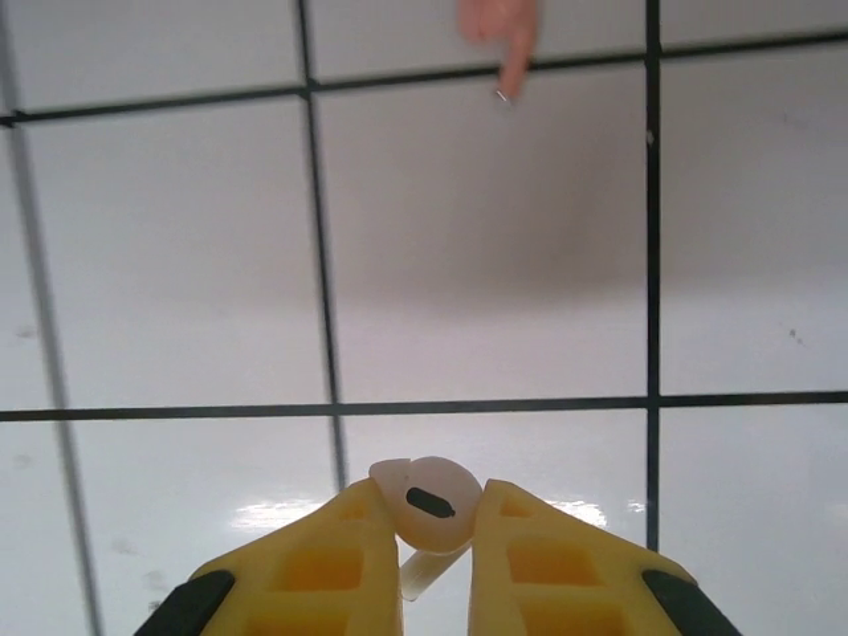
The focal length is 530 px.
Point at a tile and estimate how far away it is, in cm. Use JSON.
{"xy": [755, 184], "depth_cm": 14.7}
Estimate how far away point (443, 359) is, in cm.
16.4
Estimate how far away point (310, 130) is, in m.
0.159
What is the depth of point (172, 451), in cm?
18.0
